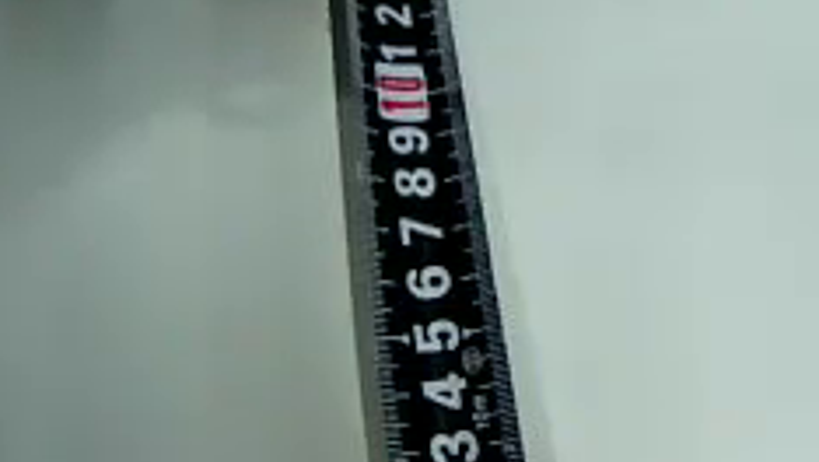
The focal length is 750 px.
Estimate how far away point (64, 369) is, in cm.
13.9
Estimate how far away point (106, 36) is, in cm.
16.8
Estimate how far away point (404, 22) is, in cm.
14.9
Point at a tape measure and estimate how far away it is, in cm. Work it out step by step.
Pixel: (435, 351)
Edges: (354, 277), (486, 262)
Size in the image = sqrt((486 - 354)^2 + (277 - 262)^2) = 133 px
Actual size ≈ 2.4 cm
Distance = focal length * actual size / size in the image = 750 * 2.4 / 133 = 13.5 cm
